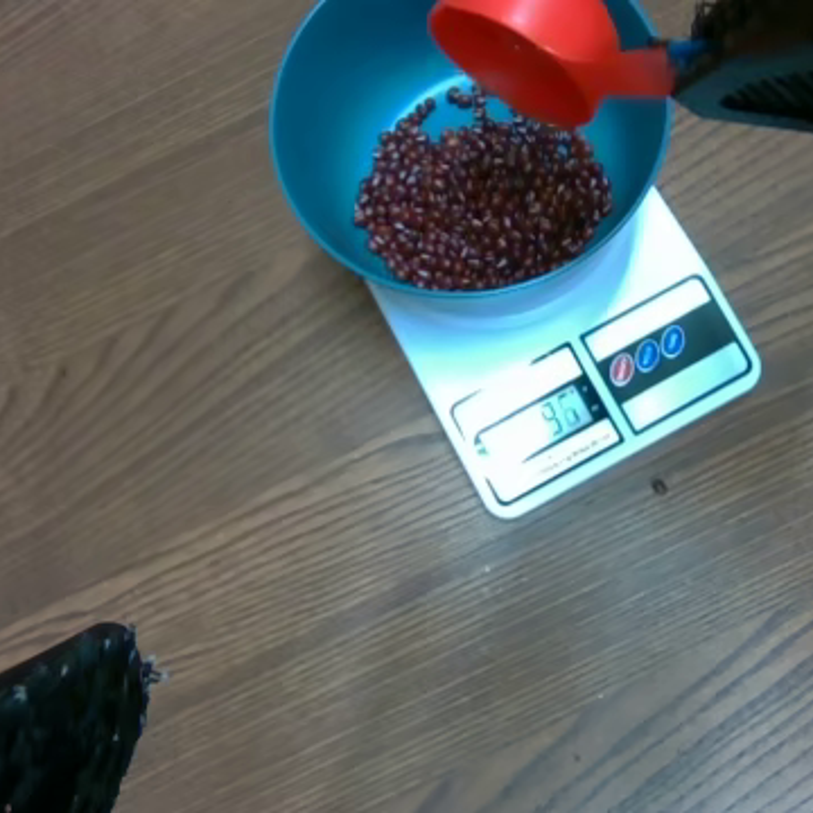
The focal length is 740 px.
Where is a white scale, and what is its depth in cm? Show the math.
Position in the image: (572, 369)
Edge pixels: (435, 406), (705, 265)
Apparent size = sqrt((705 - 435)^2 + (406 - 265)^2) = 305 px
Actual size ≈ 15.1 cm
Depth = focal length * actual size / apparent size = 740 * 15.1 / 305 = 36.6 cm
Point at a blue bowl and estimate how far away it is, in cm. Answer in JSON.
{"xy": [366, 66], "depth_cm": 35.1}
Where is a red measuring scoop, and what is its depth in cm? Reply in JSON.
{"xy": [531, 46], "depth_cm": 23.4}
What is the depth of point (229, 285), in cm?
40.7
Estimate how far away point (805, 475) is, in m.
0.363
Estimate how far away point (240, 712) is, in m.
0.360
